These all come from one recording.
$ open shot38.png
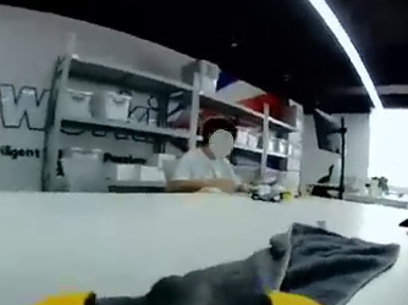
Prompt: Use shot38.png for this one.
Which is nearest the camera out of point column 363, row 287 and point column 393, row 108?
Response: point column 363, row 287

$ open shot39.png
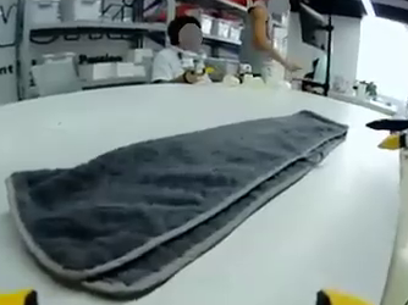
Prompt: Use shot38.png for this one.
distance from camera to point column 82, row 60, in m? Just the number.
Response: 2.06

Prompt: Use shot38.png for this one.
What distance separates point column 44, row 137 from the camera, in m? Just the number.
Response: 2.29

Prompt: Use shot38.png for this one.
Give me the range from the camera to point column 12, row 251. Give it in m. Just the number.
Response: 0.31

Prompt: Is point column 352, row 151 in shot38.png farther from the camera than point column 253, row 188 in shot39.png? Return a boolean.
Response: true

